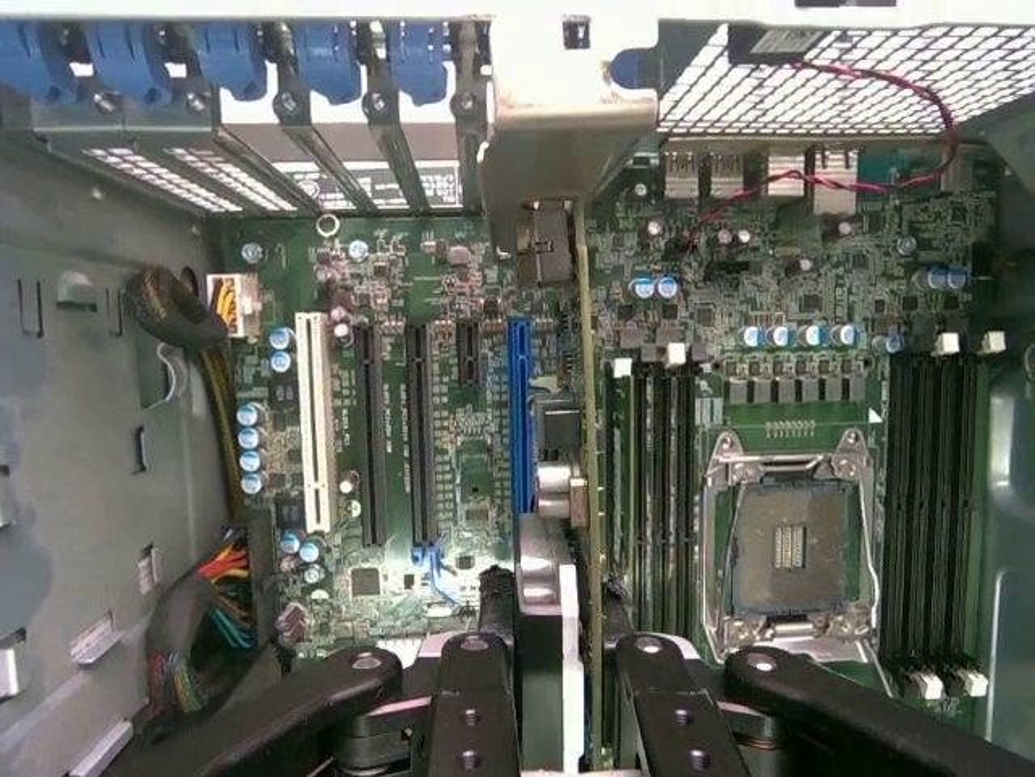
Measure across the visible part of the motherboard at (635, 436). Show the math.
Actual size ≈ 30.8 cm
Opposite edges: (240, 428), (972, 443)
Size in pixels = √((972 − 240)² + (443 − 428)²) = 732 px
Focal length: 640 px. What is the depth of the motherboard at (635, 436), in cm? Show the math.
Depth = focal length × actual size ÷ size in pixels = 640 × 30.8 ÷ 732 = 26.9 cm
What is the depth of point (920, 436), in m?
0.27
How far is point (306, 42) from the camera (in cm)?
13.0
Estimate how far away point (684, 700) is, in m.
0.09
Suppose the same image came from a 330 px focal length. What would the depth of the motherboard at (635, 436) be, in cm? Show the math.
Depth = focal length × actual size ÷ size in pixels = 330 × 30.8 ÷ 732 = 13.9 cm
